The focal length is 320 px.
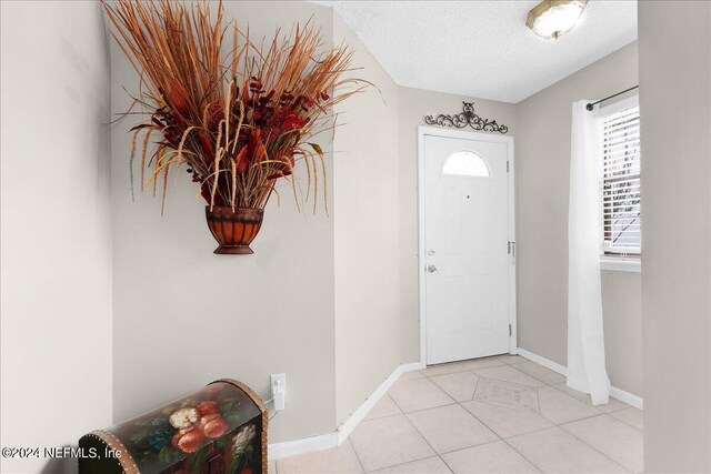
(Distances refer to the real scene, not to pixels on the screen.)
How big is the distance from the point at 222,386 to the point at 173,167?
3.36 ft

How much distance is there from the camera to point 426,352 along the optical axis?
281 centimetres

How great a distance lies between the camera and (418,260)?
2797mm

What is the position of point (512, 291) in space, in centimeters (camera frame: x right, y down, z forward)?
(152, 53, 310)

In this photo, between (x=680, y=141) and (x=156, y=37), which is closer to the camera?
(x=680, y=141)

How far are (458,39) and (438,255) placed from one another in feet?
5.43

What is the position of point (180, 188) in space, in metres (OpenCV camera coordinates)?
(-0.83, -0.23, 1.52)

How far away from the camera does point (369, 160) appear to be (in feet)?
7.15

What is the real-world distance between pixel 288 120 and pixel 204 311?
98 cm

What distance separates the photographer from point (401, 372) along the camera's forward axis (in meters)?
2.70

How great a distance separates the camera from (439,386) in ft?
8.09

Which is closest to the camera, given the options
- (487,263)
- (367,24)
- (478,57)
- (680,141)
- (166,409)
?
(680,141)

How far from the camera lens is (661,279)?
0.90 meters

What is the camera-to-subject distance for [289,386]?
1.66m

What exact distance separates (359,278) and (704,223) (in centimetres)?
153

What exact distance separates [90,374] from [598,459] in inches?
93.3

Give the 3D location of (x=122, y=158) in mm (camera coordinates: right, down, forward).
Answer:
(-1050, -356, 1446)

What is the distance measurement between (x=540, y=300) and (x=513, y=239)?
0.61 metres

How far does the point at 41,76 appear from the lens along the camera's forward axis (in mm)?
919

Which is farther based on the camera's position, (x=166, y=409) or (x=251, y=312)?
(x=251, y=312)

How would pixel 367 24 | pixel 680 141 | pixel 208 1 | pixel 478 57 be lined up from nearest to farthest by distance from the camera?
pixel 680 141, pixel 208 1, pixel 367 24, pixel 478 57

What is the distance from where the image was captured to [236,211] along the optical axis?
127 cm
